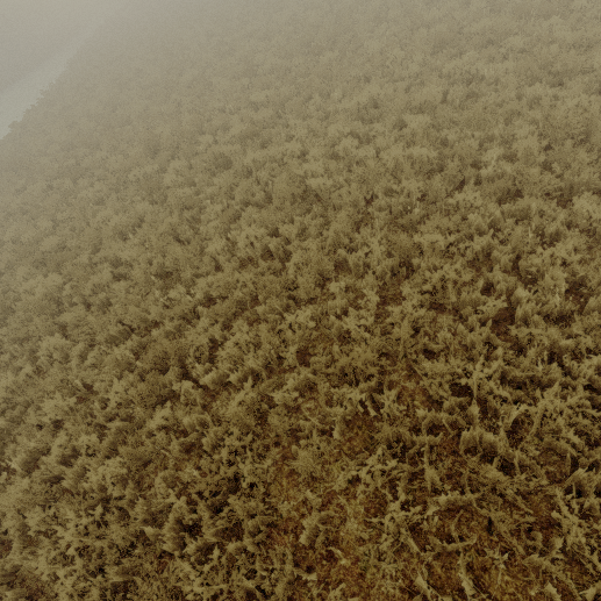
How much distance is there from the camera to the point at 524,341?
15.7ft

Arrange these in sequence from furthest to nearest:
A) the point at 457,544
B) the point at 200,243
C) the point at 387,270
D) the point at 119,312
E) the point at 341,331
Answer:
the point at 200,243
the point at 119,312
the point at 387,270
the point at 341,331
the point at 457,544

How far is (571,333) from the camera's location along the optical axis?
193 inches

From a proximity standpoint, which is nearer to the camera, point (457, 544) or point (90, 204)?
point (457, 544)

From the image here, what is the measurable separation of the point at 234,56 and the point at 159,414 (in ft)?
52.6

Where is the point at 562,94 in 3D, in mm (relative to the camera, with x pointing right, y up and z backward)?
(5393, 4284, -7811)

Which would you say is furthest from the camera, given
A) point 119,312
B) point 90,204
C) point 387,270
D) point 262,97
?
point 262,97

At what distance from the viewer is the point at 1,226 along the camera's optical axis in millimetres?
12756

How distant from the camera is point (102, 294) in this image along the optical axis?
8.05m

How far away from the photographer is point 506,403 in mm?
4670

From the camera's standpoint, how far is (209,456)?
5.42 metres

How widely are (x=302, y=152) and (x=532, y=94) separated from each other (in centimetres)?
523

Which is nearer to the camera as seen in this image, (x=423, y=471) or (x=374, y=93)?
(x=423, y=471)

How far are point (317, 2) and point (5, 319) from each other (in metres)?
19.4

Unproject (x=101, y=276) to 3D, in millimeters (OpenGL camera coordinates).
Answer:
(-4506, 566, -8130)

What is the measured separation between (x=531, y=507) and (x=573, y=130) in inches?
251

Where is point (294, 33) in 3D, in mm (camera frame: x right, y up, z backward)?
(-293, 12345, -16474)

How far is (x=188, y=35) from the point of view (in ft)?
73.1

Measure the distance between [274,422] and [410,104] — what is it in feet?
26.7

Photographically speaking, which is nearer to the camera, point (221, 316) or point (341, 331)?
point (341, 331)

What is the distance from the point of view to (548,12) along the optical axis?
10013 mm

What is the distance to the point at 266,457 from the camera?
507cm
